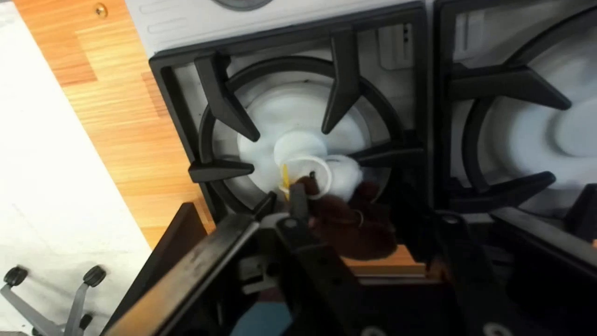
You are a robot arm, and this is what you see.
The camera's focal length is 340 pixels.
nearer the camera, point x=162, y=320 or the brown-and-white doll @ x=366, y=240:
point x=162, y=320
